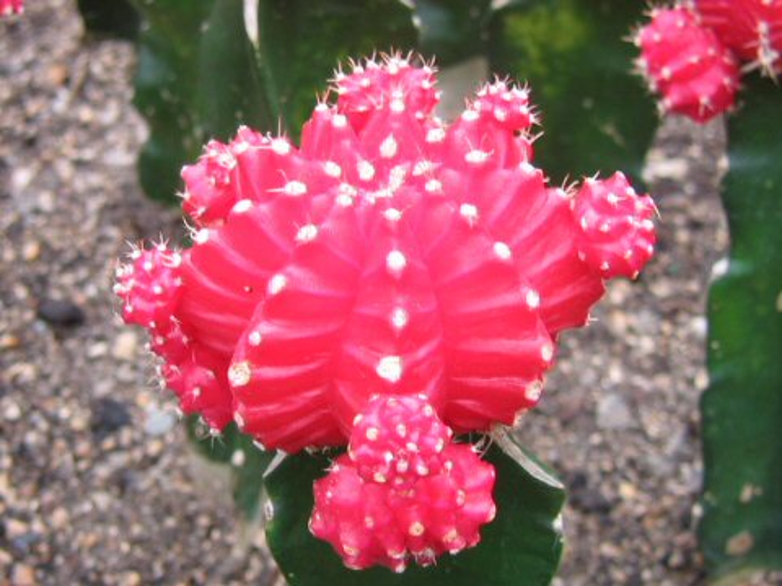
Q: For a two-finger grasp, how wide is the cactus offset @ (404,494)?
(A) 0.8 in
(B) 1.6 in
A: (A) 0.8 in
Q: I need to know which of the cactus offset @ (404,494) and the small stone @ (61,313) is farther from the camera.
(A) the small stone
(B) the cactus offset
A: (A) the small stone
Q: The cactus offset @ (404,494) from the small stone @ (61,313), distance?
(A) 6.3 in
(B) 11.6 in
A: (A) 6.3 in
